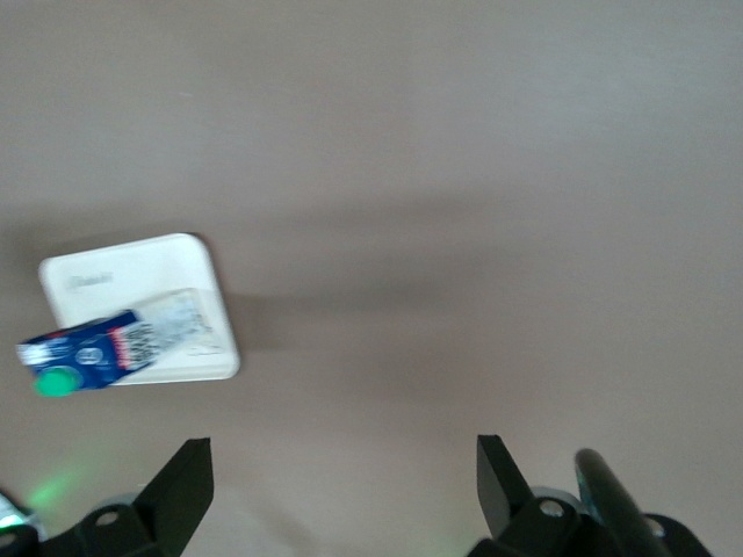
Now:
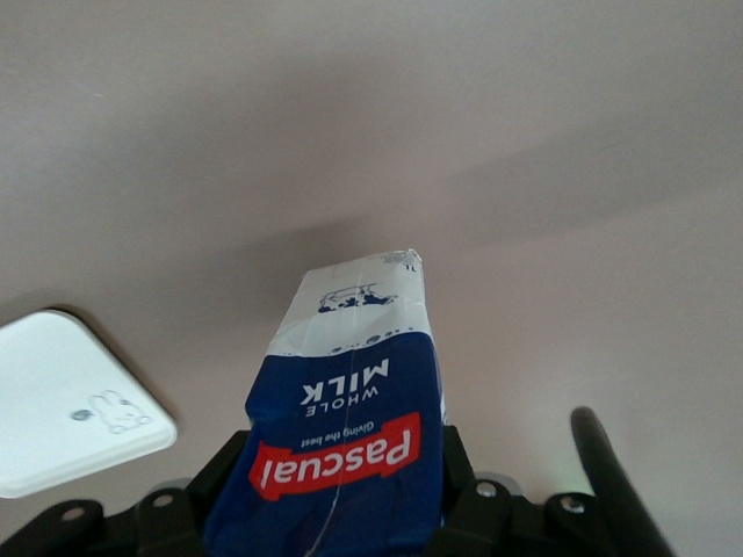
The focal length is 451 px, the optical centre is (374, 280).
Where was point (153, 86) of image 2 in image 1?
[324, 90]
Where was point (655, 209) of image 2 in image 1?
[696, 279]
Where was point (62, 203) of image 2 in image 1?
[231, 157]
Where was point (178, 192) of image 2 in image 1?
[313, 168]
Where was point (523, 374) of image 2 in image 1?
[546, 409]
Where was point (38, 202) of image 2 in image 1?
[217, 152]
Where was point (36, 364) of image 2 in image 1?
[162, 276]
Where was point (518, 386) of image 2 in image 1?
[539, 421]
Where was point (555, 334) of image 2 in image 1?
[584, 377]
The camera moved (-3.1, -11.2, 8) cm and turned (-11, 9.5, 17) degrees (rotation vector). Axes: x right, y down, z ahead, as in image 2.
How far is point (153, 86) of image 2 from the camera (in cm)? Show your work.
In image 1: (324, 90)
Lens distortion: small
With the camera's turn undone = (324, 90) rotated by (11, -9.5, -17) degrees = (160, 6)
Shift in y = 6 − 86 = -80 px
Pixels from centre = 6 − 280 = -274 px
Depth = (focal length × move down − pixels from centre × move ahead) ÷ shift = (451 × (-11.2) − (-274) × 8) ÷ (-80) = (-5051.2 − (-2192)) ÷ (-80) = -2859.2 ÷ (-80) = 35.7 cm
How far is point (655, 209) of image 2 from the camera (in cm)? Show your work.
In image 1: (696, 279)
Lens distortion: small
With the camera's turn undone = (696, 279) rotated by (11, -9.5, -17) degrees = (579, 118)
Shift in y = 118 − 209 = -91 px
Pixels from centre = 118 − 280 = -162 px
Depth = (focal length × move down − pixels from centre × move ahead) ÷ shift = (451 × (-11.2) − (-162) × 8) ÷ (-91) = (-5051.2 − (-1296)) ÷ (-91) = -3755.2 ÷ (-91) = 41.3 cm
